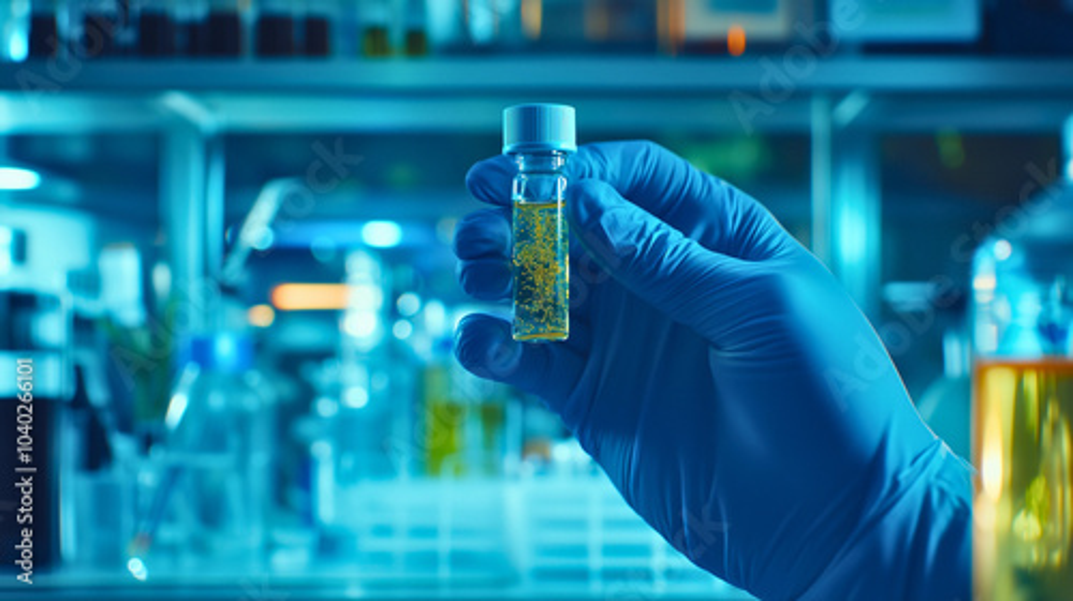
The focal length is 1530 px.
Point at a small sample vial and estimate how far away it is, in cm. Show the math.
Pixel: (539, 217)
Edge pixels: (537, 106), (541, 340)
Size in the image = √((541 − 537)² + (340 − 106)²) = 234 px
Real size ≈ 6.7 cm
Depth = focal length × real size / size in the image = 1530 × 6.7 / 234 = 43.8 cm
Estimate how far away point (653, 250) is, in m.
0.461
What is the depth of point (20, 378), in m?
0.645
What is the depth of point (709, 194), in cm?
51.8
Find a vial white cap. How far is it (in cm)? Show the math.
Pixel: (539, 129)
Edge pixels: (503, 129), (574, 127)
Size in the image = √((574 − 503)² + (129 − 127)²) = 71 px
Real size ≈ 1.9 cm
Depth = focal length × real size / size in the image = 1530 × 1.9 / 71 = 40.9 cm
